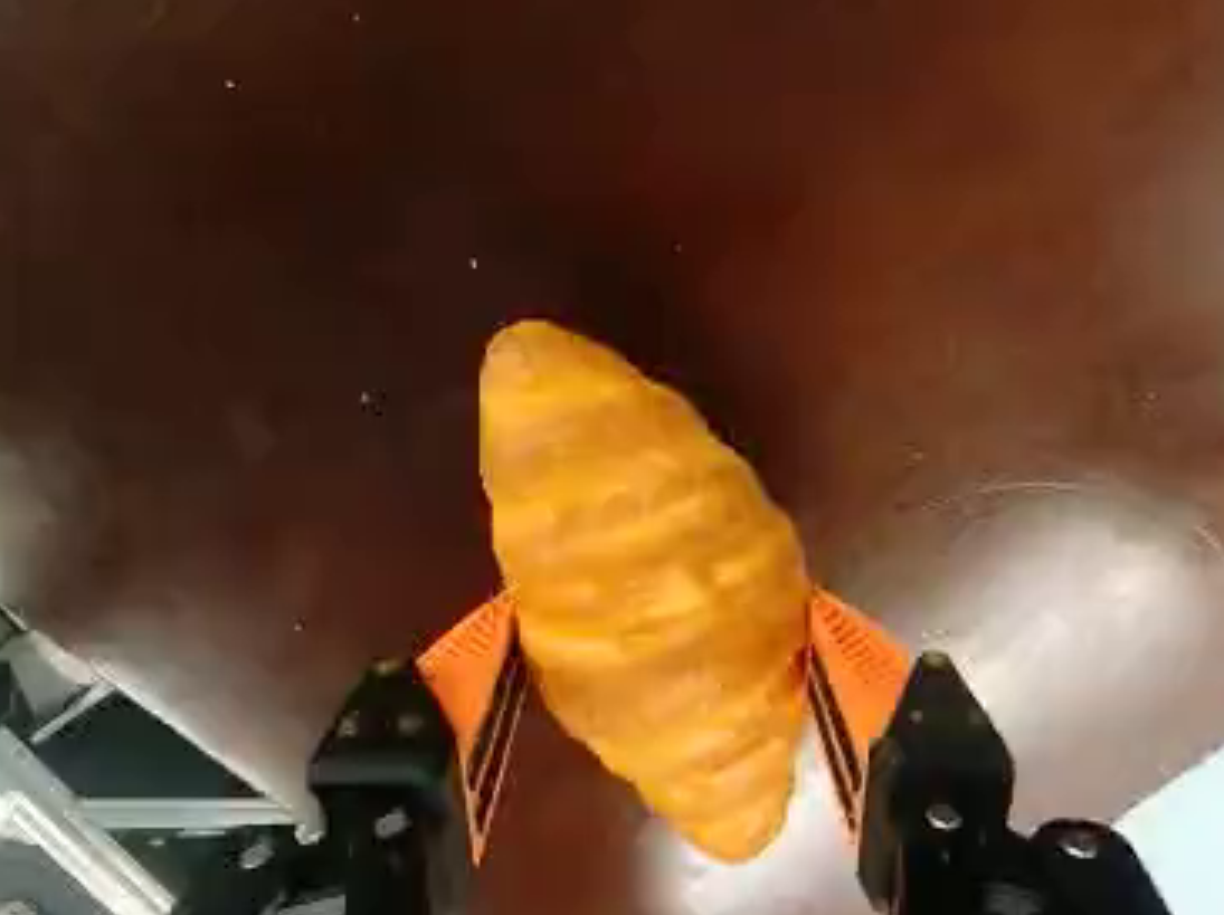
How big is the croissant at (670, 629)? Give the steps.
Actual span ≈ 12.5 cm
Opposite edges: (588, 341), (736, 860)
Span in pixels = √((736 − 588)² + (860 − 341)²) = 540 px
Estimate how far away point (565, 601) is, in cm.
16.4
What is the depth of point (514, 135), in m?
0.174
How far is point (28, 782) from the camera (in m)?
0.471
